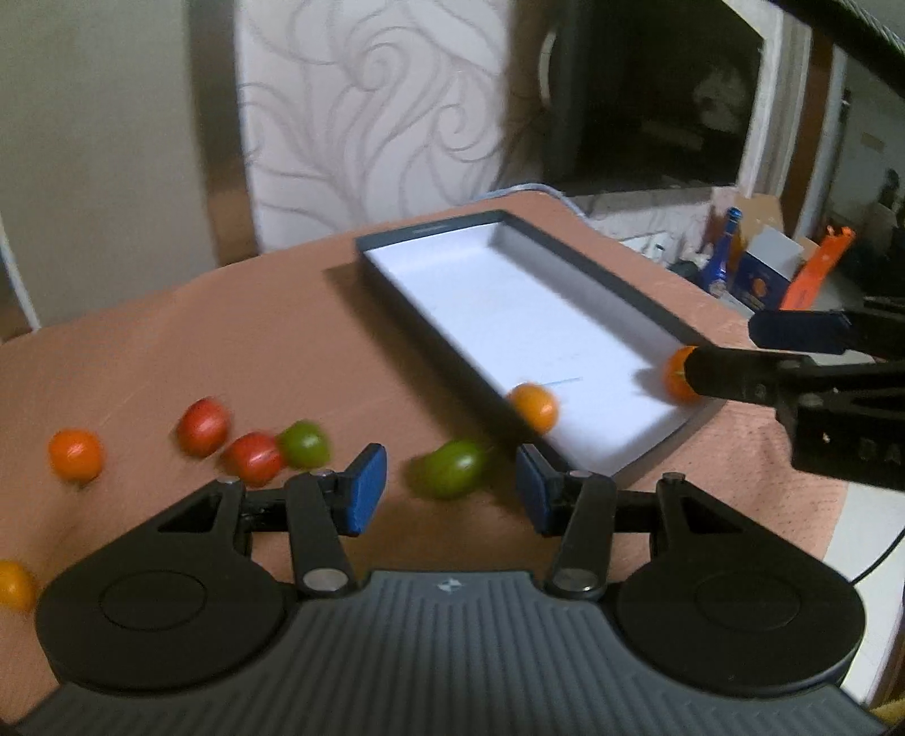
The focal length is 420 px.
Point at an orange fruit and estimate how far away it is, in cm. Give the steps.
Location: (538, 399)
Opposite edges: (517, 386), (555, 424)
Size in the image = sqrt((555 - 517)^2 + (424 - 386)^2) = 54 px
Real size: about 3.3 cm
Distance = focal length * real size / size in the image = 420 * 3.3 / 54 = 25.7 cm
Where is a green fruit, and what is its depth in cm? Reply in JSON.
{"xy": [303, 443], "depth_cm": 22.4}
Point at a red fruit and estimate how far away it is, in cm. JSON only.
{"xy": [202, 430], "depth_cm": 21.9}
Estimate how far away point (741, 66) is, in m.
0.74
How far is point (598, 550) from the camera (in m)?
0.07
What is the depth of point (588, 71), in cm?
54.6
